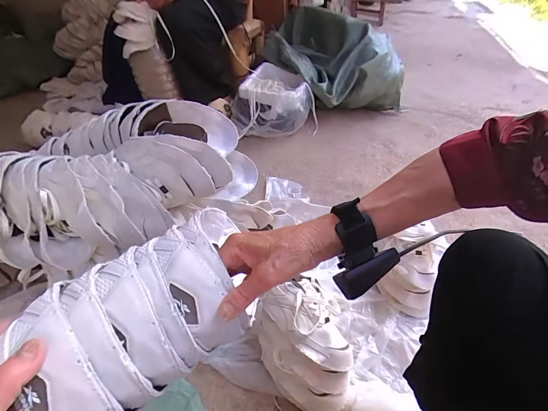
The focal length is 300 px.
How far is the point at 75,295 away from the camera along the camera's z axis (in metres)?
0.264

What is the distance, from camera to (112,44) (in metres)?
1.062

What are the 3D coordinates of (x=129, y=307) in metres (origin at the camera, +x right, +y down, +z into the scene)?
(-0.124, 0.088, 0.261)

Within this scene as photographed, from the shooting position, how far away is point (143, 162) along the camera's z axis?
48.1 cm

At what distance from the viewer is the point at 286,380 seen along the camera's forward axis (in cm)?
53.5

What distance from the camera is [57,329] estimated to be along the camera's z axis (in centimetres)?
24.1

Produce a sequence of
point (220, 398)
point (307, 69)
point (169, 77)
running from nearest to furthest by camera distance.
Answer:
point (220, 398), point (169, 77), point (307, 69)

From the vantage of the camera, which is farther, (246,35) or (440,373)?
(246,35)

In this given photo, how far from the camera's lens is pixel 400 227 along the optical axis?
1.036 ft

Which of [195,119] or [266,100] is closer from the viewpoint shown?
[195,119]

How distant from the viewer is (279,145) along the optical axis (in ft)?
3.944

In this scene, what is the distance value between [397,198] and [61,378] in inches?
12.57

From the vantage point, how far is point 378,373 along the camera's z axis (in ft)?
1.969

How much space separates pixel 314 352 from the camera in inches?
20.52

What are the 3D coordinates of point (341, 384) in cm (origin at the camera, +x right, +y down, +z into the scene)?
(11.4, 30.4, 51.3)

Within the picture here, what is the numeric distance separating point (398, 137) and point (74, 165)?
3.994ft

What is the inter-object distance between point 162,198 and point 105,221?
0.295 feet

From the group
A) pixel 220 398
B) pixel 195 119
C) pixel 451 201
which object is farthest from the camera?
pixel 195 119

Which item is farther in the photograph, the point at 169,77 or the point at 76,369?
the point at 169,77

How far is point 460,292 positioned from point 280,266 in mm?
292

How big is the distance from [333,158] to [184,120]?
653 millimetres

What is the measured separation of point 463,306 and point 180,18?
119.7 cm

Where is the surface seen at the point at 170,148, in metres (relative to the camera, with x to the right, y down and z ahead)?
(-0.159, -0.088, 0.468)
